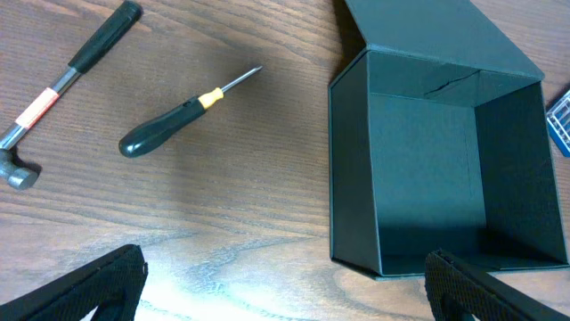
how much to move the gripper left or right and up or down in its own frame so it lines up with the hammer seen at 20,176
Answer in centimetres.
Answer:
left by 20.1 / down by 3.4
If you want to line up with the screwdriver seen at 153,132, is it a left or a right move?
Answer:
left
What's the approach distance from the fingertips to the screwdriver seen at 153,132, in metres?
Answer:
0.158
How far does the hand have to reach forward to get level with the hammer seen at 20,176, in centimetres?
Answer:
11.8
